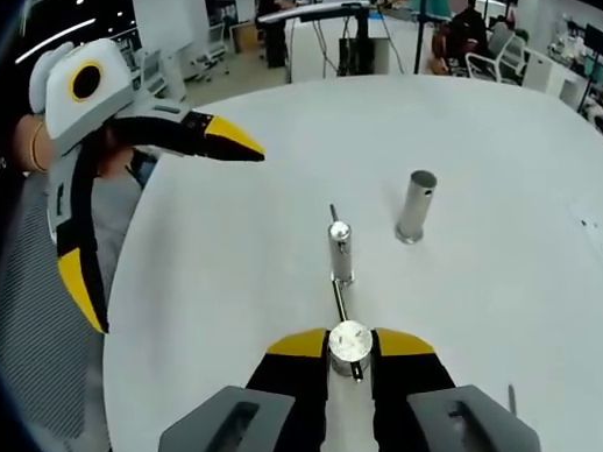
<question>How much distance separates the camera from pixel x=412, y=35?</question>
<answer>134.9 cm.</answer>
<question>Is pixel x=492, y=55 less than 100 cm out from the lens? Return a boolean.</question>
<answer>False</answer>
<question>Please tell me the depth of pixel x=369, y=133 as seen from the camera.</question>
<answer>31.0 cm.</answer>
<question>Check: pixel x=267, y=124 nearer than 20 cm to camera? Return a boolean.</question>
<answer>False</answer>
<question>How far is pixel x=466, y=147 away from pixel x=412, y=35?</question>
<answer>184.8 cm.</answer>
<question>Looking at this photo, what's the depth of pixel x=466, y=147?</question>
<answer>26.9 cm.</answer>
<question>I need to know: is pixel x=513, y=80 over 400 cm from the camera? Return a boolean.</question>
<answer>False</answer>
<question>For this image, determine the depth of pixel x=543, y=235.</question>
<answer>16.8 cm.</answer>
